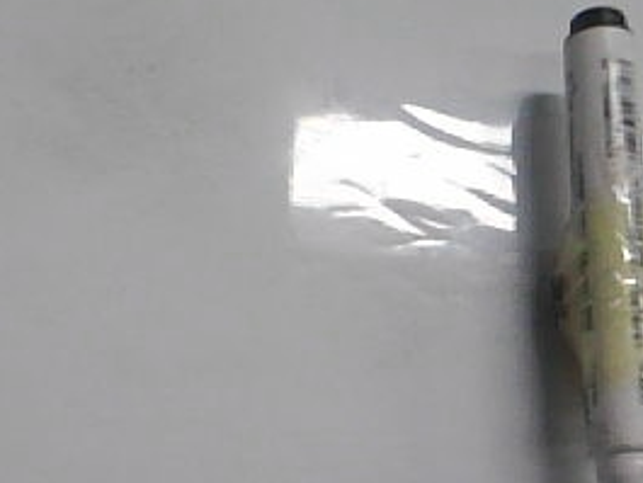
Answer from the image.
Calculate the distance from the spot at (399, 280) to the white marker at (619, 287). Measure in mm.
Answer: 51mm
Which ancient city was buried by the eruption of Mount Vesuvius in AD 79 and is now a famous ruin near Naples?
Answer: Pompeii was buried by the eruption of Mount Vesuvius.
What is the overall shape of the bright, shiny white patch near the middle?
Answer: roughly rectangular, with streaks
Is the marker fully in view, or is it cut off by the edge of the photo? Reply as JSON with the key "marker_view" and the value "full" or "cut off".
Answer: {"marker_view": "cut off"}
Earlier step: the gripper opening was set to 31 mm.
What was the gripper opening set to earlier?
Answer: 31 mm
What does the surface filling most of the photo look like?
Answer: plain, smooth and light grey
